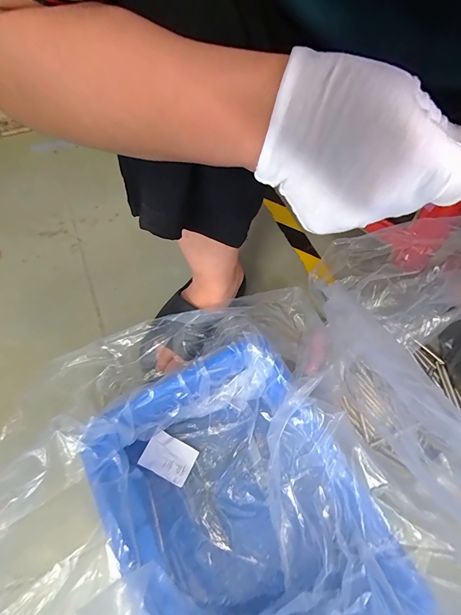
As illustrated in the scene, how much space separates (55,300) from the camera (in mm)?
585

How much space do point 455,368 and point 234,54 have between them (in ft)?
1.796

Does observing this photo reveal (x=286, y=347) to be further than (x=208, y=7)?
Yes

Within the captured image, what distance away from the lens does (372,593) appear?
25.8 cm

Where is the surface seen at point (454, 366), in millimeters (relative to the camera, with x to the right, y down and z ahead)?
(363, 96, 505)

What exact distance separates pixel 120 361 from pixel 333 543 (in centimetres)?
34.9

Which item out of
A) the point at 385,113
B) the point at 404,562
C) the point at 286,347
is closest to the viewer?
the point at 385,113

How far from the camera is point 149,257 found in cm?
63.0

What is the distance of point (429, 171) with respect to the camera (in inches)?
6.12

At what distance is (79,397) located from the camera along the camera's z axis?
0.452 m

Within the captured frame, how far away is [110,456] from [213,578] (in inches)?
8.60

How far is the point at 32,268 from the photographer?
1.993 feet

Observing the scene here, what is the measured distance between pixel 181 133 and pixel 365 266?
31.4cm

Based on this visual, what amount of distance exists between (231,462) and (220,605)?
0.159 meters

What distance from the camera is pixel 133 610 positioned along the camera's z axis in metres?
0.277

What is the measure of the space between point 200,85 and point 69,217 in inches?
23.85

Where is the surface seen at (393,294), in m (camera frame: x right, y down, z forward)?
(0.227, -0.019, 0.434)

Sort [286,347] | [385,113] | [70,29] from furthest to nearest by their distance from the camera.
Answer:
1. [286,347]
2. [70,29]
3. [385,113]

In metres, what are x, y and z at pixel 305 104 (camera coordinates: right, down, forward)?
(0.038, -0.103, 0.157)

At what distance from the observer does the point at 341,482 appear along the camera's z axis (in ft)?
1.125

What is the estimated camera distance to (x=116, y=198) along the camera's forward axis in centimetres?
68.8

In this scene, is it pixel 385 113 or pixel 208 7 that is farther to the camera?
pixel 208 7

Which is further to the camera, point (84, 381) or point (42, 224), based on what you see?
point (42, 224)
